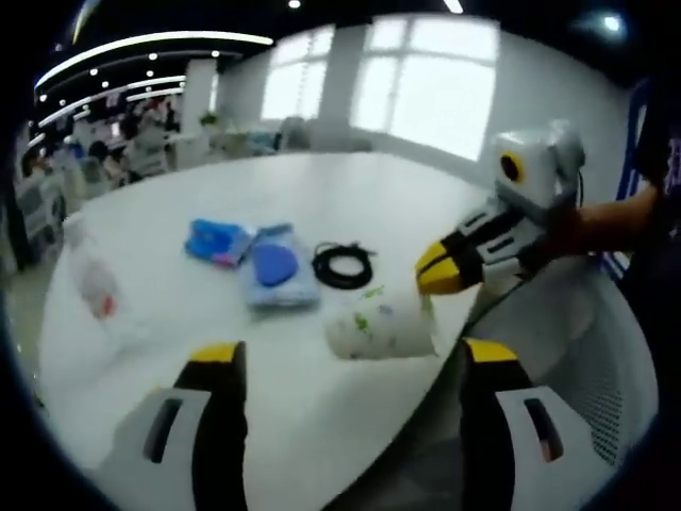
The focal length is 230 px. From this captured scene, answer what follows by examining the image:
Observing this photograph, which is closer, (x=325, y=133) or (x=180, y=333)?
(x=180, y=333)

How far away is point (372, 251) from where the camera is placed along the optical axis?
1.416ft

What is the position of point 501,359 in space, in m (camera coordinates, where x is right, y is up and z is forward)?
(0.072, -0.052, 0.081)

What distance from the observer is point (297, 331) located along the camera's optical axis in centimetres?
27.2

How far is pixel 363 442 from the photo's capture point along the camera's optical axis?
16.1cm

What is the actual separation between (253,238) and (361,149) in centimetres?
273.4

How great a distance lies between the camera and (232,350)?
0.09 metres

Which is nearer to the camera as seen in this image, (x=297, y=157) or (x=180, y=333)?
(x=180, y=333)

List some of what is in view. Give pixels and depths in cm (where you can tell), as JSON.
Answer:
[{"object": "crumpled blue packet", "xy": [216, 241], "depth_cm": 36.0}, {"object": "clear plastic bottle", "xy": [95, 279]}, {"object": "coiled black cable", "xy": [343, 264]}, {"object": "paper cup", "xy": [381, 323], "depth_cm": 15.1}, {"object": "white round counter", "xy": [352, 202], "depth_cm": 69.9}]

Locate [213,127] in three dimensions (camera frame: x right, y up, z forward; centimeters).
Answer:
(-204.2, 182.5, 257.0)

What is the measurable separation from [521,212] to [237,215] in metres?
0.56

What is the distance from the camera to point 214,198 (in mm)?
578

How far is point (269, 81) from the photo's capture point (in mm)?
3397

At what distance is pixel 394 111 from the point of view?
232.5 cm

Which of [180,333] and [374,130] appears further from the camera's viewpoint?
[374,130]

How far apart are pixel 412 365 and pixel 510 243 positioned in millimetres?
188

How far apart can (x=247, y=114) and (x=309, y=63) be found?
2.05 m

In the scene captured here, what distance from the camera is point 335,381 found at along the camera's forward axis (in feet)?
0.72
